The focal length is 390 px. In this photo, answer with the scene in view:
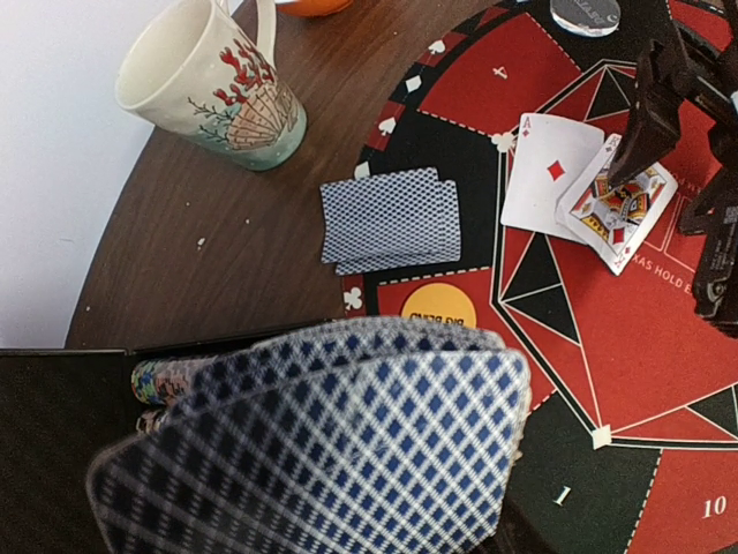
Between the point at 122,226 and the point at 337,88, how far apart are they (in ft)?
0.94

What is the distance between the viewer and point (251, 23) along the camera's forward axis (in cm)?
35.7

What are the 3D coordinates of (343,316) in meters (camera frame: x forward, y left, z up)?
(0.270, 0.026, -0.020)

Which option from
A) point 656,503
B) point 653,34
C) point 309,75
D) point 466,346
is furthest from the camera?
point 309,75

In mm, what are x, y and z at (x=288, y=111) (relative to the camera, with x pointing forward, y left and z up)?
(272, 70, 136)

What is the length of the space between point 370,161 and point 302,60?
0.470ft

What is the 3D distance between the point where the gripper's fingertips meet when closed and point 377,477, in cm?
4.3

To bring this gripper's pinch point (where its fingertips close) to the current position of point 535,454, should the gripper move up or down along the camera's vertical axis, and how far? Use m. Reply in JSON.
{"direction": "down", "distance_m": 0.052}

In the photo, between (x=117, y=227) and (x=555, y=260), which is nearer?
(x=555, y=260)

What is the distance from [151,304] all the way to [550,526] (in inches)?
15.34

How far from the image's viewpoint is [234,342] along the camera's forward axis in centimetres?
26.3

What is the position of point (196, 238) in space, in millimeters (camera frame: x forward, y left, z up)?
(328, 169, 46)

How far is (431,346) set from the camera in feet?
0.21

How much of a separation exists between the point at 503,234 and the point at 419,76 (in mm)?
144

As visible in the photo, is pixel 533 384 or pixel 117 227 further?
pixel 117 227

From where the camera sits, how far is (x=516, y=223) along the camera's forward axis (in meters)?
0.24

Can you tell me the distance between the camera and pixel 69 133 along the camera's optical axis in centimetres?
30.4

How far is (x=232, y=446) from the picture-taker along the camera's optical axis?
0.05 m

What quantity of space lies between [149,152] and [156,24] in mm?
210

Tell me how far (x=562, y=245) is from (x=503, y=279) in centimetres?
4.5

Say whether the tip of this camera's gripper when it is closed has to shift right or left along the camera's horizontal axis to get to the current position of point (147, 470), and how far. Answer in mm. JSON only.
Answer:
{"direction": "left", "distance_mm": 33}

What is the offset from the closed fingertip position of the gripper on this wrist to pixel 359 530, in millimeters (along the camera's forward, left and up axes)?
(-35, 5, 11)

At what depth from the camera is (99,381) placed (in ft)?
0.94

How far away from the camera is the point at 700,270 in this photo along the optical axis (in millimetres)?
109

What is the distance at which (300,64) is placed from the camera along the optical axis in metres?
0.32

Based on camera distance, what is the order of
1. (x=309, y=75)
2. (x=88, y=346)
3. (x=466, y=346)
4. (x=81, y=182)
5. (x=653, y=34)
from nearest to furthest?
(x=466, y=346)
(x=653, y=34)
(x=309, y=75)
(x=81, y=182)
(x=88, y=346)

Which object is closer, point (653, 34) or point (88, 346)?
point (653, 34)
